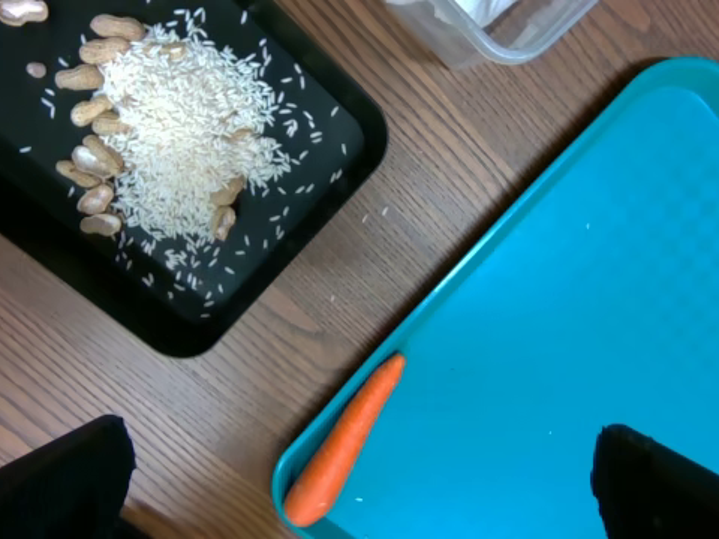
> Estimate depth: the point at x=435, y=416. [centimetres] No need to be exact.
About 35 centimetres.
> What distance separates the point at x=569, y=484 from the camera? [centimetres] No need to be exact.
About 37 centimetres.
> Please tell me the depth of the point at x=403, y=86 as seen from the camera. [centimetres] No need to be exact.
About 29 centimetres.
> Please report the distance between the lens and the point at x=577, y=59. [centimetres] No need to be exact.
About 30 centimetres.
> From the camera, how far is the point at x=156, y=205? [centimetres] No need to be exact.
About 30 centimetres.
> Given the point at x=349, y=36 and the point at x=553, y=473, return the one farther from the camera.
The point at x=553, y=473.
